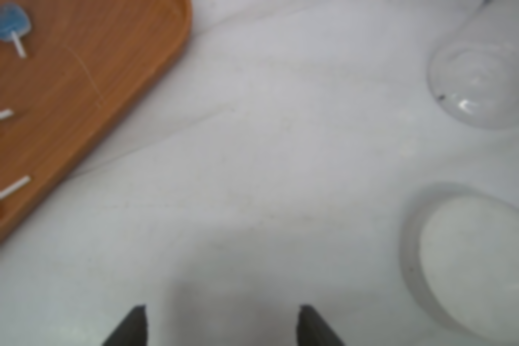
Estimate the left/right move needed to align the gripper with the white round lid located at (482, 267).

right by 108 mm

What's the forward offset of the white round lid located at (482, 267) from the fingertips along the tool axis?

about 17 mm

